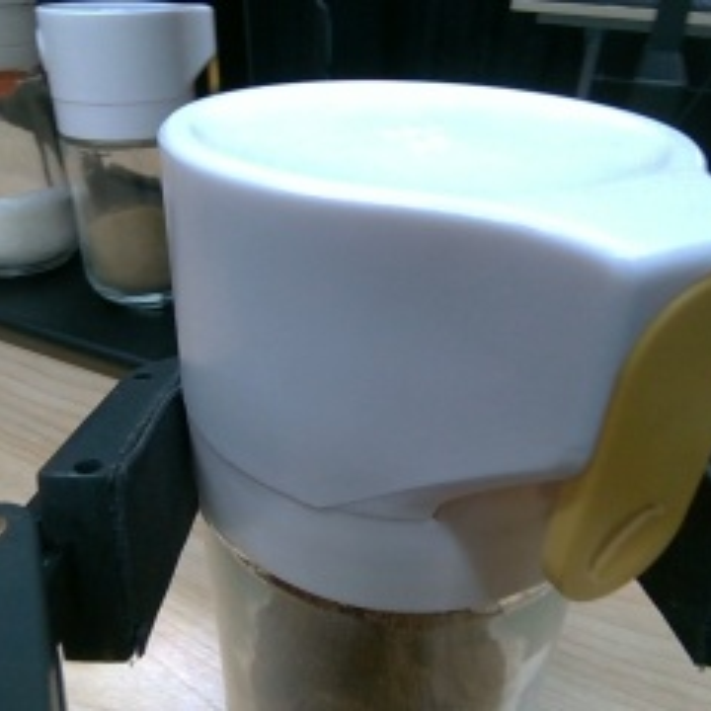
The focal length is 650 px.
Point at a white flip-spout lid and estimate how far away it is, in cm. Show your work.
Position in the image: (125, 51)
Opposite edges: (48, 72), (199, 72)
Span in the image = 199 - 48 = 151 px
Real span ≈ 5.9 cm
Distance = focal length * real span / span in the image = 650 * 5.9 / 151 = 25.4 cm
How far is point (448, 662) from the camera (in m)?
0.071
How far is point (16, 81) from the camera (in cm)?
29.4
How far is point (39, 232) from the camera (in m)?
0.326
